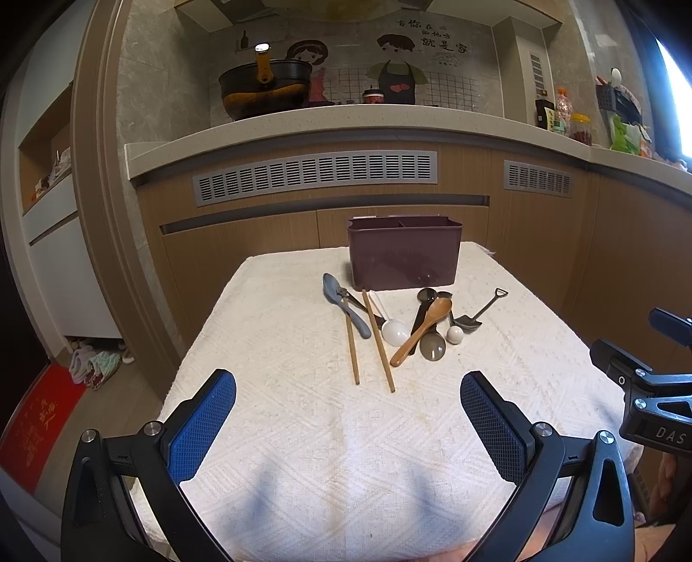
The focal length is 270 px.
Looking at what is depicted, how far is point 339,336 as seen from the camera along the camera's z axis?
0.336 metres

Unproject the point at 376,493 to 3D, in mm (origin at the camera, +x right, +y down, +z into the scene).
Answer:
(23, 153, 159)

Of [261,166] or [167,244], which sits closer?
[261,166]

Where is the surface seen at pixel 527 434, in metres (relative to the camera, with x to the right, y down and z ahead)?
(0.056, 0.044, 0.060)

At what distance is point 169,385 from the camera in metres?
0.698

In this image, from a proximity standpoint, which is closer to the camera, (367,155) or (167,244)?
(367,155)

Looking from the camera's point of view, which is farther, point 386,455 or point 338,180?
point 338,180

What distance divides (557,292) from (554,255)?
0.508 ft

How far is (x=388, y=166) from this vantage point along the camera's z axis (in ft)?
1.807

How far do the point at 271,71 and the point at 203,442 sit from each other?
78.8 cm

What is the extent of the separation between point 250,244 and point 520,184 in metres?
0.729

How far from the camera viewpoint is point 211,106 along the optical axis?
0.877 metres

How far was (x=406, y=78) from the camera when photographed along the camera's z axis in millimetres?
858

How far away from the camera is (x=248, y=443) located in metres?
0.202

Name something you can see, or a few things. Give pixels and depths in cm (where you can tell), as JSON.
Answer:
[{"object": "white spoon", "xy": [392, 329], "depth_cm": 32.9}, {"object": "small shovel-shaped spoon", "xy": [482, 309], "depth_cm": 36.3}, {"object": "blue-grey spoon", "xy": [344, 305], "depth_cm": 39.1}, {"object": "dark purple utensil holder", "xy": [405, 253], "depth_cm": 40.2}, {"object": "wooden spoon", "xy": [426, 329], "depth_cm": 32.4}, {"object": "red mat", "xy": [30, 428]}]

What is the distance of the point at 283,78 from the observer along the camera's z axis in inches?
22.13

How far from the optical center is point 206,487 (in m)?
0.156

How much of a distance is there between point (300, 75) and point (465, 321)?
31.28 inches
